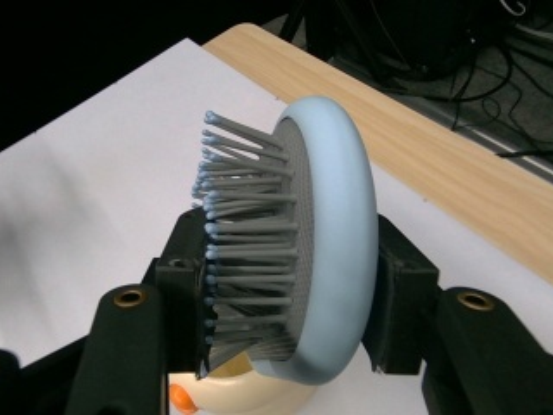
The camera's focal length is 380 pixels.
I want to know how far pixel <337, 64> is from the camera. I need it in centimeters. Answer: 148.8 centimetres
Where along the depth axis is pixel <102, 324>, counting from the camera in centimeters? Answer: 5.9 centimetres
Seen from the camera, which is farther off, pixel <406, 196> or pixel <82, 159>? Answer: pixel <82, 159>
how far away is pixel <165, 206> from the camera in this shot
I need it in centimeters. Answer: 36.9 centimetres
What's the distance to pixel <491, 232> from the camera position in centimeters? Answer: 33.5 centimetres
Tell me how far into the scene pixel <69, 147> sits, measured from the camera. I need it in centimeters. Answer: 43.8 centimetres
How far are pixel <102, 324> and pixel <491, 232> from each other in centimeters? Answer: 34.7 centimetres
